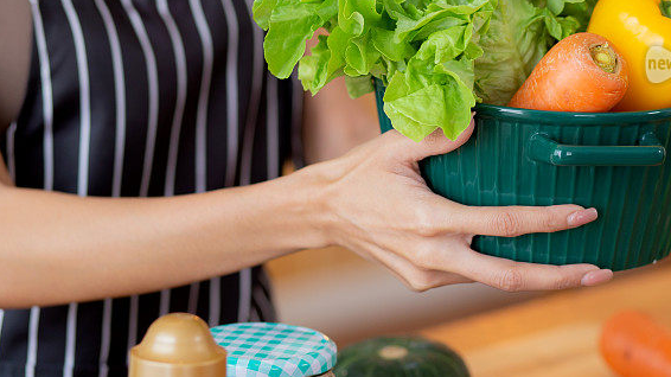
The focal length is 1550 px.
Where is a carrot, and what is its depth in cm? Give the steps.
Pixel: (575, 77)
Endpoints: (510, 100), (624, 62)
Apparent span = √((624 - 510)² + (100 - 62)²) = 120 px
Actual span ≈ 8.1 cm
Distance = focal length · actual span / apparent span = 1550 · 8.1 / 120 = 104.6 cm
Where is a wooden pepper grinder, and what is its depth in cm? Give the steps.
Pixel: (178, 351)
Endpoints: (130, 353), (224, 350)
Apparent span = √((224 - 130)² + (353 - 350)²) = 94 px
Actual span ≈ 5.6 cm
Distance = focal length · actual span / apparent span = 1550 · 5.6 / 94 = 92.3 cm
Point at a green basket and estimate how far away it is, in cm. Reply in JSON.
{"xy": [581, 174], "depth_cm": 107.0}
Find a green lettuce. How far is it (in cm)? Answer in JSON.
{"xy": [434, 7], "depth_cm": 104.8}
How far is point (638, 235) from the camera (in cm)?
111.9
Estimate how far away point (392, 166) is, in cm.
111.1
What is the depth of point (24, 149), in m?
1.386
